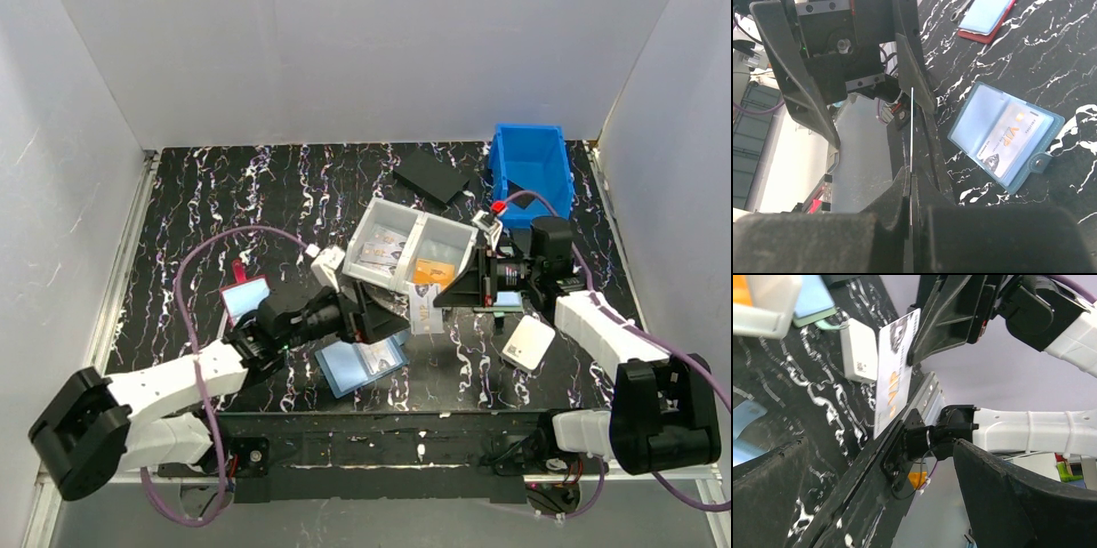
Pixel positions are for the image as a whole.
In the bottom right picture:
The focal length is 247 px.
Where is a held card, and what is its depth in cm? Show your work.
Location: (894, 371)
Opposite edges: (884, 429), (900, 317)
Size in the image = √((900 - 884)² + (429 - 317)²) = 113 px
True size ≈ 8.3 cm
Distance from the camera = focal length · true size / size in the image = 247 · 8.3 / 113 = 18.1 cm
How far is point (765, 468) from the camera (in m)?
0.10
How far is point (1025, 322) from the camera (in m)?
0.26
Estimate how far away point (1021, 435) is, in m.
0.38
